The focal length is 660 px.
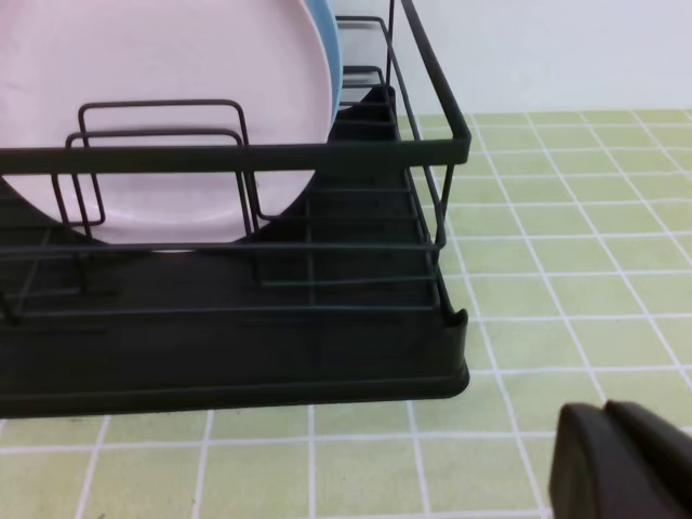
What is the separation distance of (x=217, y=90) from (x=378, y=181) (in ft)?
0.460

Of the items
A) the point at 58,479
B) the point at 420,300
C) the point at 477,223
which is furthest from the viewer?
the point at 477,223

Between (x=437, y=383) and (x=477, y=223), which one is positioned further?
(x=477, y=223)

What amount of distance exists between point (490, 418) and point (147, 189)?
224mm

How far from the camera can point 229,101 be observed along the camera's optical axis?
0.348 meters

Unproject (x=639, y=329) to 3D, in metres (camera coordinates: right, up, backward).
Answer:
(0.170, -0.028, -0.369)

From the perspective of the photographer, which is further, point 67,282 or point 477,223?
point 477,223

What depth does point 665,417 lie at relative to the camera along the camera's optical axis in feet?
1.056

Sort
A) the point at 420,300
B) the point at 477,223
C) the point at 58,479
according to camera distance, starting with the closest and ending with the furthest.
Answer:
1. the point at 58,479
2. the point at 420,300
3. the point at 477,223

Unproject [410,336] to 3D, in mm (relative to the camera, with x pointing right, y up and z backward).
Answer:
(39, -30, -340)

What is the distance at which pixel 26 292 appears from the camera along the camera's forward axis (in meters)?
0.350

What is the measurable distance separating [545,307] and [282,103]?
0.188 m

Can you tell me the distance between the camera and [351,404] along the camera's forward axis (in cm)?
32.1

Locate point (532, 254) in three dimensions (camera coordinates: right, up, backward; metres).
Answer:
(0.126, 0.015, -0.420)

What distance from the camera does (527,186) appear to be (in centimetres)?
48.6

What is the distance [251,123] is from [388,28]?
0.231 m

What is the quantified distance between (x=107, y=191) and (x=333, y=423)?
0.602 feet

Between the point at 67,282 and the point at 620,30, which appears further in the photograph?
the point at 620,30

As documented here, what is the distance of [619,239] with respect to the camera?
435 mm

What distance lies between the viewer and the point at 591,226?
44.7 centimetres

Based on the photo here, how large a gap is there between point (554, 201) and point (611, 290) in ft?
0.321

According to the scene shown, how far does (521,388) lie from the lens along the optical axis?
0.333 metres

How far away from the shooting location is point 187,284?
36.2 cm
